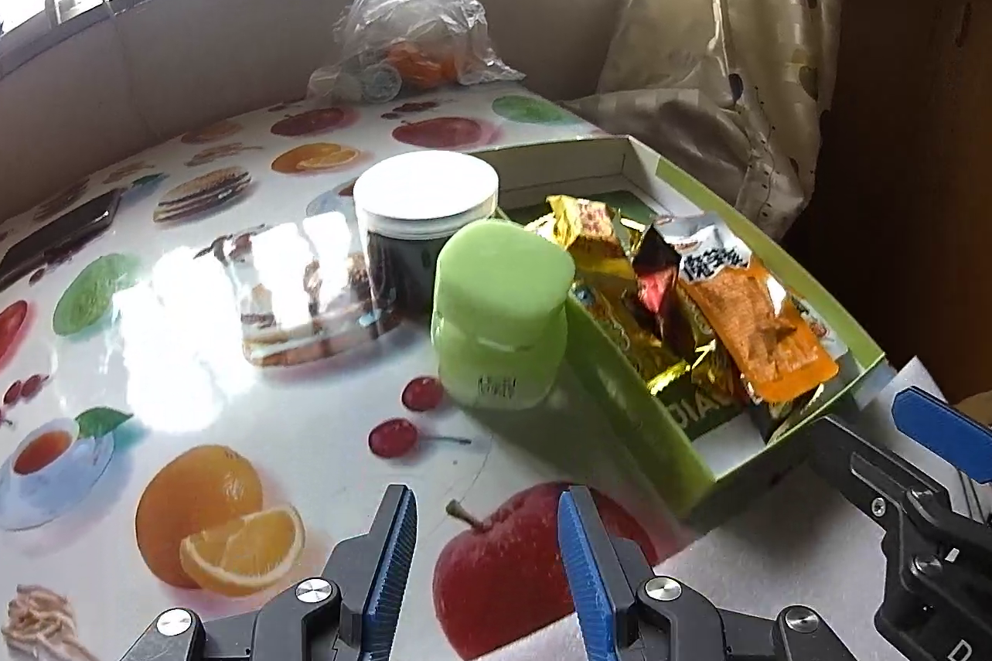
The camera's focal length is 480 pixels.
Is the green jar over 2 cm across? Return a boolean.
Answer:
true
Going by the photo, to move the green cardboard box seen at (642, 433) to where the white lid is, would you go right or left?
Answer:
left
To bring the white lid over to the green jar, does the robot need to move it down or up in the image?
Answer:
down
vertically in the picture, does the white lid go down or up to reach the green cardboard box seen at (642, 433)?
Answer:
down
